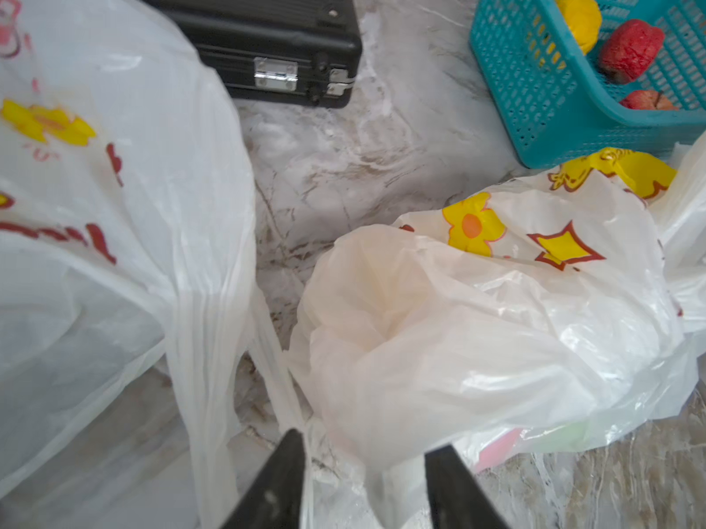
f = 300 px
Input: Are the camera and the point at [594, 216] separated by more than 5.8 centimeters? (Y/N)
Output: Y.
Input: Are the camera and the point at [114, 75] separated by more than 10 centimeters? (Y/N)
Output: Y.
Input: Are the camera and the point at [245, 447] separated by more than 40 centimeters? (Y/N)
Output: N.
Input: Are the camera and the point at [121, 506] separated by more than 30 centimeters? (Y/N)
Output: N.
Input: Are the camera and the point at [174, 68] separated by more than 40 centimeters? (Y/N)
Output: N.
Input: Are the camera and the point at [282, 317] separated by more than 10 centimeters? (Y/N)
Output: Y.
